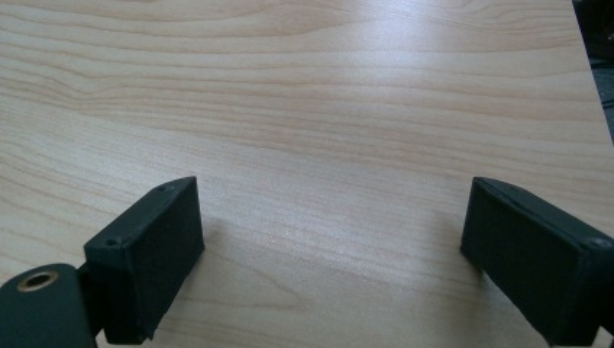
Where along the depth axis is the spot at (526, 244), counting from the camera? Answer in a sentence.
=> The camera's distance to the spot at (526, 244) comes out to 0.065 meters.
At what distance from the camera does the spot at (516, 67) appear? Answer in a sentence.
=> From where the picture was taken, the spot at (516, 67) is about 0.136 meters away.
Which is at a greater distance from the camera, the spot at (590, 282) or the spot at (31, 123)? Answer in a sentence.
=> Of the pair the spot at (590, 282) and the spot at (31, 123), the one farther out is the spot at (31, 123).
what is distance of the spot at (226, 292) to the camera
Answer in a sentence.
=> The distance between the lens and the spot at (226, 292) is 0.093 meters.
Camera-to-spot at (394, 248) range? Answer in a sentence.
=> In this image, the depth of the spot at (394, 248) is roughly 0.099 meters.
Determine the distance from the spot at (394, 248) to the spot at (329, 328). Reply in plain English.
=> Straight-line distance, the spot at (394, 248) to the spot at (329, 328): 0.031 meters.
Distance between the spot at (31, 123) and the spot at (516, 67) please
Answer in a sentence.
=> As the crow flies, the spot at (31, 123) to the spot at (516, 67) is 0.201 meters.
